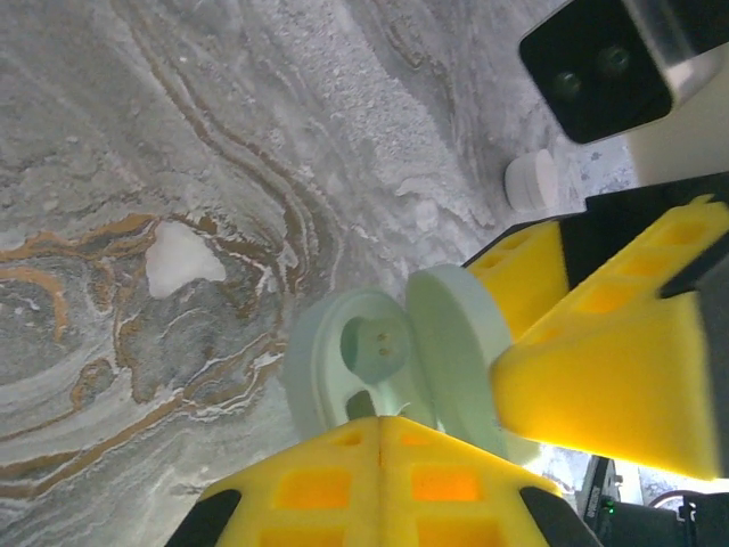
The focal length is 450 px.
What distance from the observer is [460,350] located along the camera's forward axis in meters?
0.102

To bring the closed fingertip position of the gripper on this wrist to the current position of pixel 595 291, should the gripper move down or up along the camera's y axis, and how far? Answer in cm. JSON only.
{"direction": "up", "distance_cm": 3.1}

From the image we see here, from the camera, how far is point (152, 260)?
4.11 inches

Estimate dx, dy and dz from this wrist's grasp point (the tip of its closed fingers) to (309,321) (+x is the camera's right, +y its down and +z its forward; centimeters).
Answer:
(-1.6, -2.4, 1.3)

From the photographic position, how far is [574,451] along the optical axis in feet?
1.299

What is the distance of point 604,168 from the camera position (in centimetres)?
61.9

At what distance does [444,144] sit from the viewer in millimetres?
245

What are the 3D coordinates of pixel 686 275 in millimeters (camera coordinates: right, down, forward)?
(58, 0, 82)

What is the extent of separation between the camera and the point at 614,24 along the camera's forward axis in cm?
12.0

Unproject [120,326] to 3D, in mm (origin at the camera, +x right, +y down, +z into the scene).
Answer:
(-55, 11, 97)

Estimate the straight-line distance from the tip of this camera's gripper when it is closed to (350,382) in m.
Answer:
0.015

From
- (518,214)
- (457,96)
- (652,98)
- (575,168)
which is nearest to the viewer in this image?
(652,98)

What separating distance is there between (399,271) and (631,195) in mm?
91

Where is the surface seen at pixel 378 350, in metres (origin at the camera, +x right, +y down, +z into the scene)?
(0.002, 0.019, 0.111)

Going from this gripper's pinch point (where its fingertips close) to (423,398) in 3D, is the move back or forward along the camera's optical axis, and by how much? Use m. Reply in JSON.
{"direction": "forward", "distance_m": 0.020}

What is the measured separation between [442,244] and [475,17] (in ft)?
0.625

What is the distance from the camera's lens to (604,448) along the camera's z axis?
3.30 inches

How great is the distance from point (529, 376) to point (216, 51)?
11.9 centimetres

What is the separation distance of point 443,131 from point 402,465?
21.1 cm

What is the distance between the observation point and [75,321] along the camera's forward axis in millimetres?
90

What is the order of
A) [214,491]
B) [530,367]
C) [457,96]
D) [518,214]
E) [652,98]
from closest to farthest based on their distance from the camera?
[214,491] → [530,367] → [652,98] → [457,96] → [518,214]

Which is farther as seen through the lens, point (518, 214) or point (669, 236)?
point (518, 214)

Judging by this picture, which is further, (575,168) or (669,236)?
(575,168)

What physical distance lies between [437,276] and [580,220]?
6.8cm

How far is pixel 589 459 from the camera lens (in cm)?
43.7

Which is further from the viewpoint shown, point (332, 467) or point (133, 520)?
point (133, 520)

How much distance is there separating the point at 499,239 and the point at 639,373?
0.085 m
